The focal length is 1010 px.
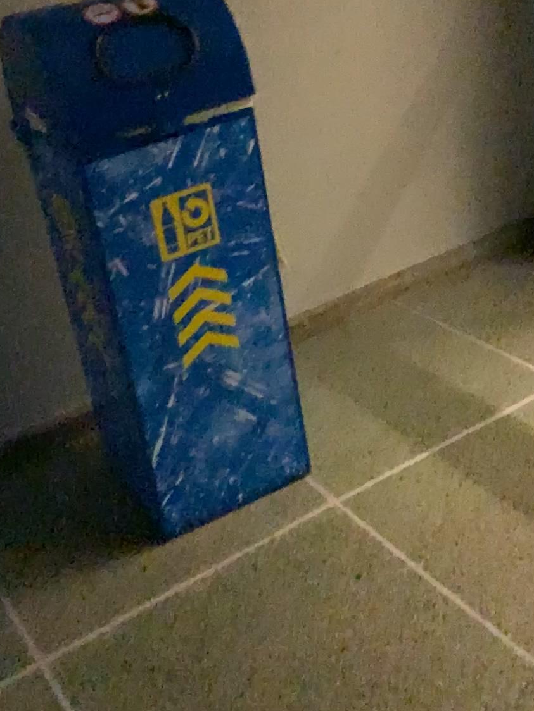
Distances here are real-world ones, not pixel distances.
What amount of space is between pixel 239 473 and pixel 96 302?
521mm

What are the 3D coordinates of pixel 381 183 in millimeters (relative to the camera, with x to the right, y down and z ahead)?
(324, -484, 2832)

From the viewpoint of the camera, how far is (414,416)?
2.46 meters

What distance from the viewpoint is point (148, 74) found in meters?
1.78

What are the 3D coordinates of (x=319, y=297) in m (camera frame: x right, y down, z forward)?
(0.15, -0.16, 2.86)

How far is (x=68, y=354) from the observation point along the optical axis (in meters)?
2.54

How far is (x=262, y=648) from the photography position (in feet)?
6.19

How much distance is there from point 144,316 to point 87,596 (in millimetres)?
581

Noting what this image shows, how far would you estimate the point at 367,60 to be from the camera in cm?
266

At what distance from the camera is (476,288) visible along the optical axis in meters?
2.99

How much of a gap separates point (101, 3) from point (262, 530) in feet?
3.66

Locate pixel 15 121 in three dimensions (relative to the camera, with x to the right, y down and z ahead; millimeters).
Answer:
(-472, -437, 1858)

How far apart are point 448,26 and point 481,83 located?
0.22m

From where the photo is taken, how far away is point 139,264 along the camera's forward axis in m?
1.89

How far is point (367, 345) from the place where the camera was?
278cm

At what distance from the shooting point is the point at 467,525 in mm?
2098

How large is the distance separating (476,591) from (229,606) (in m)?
0.46
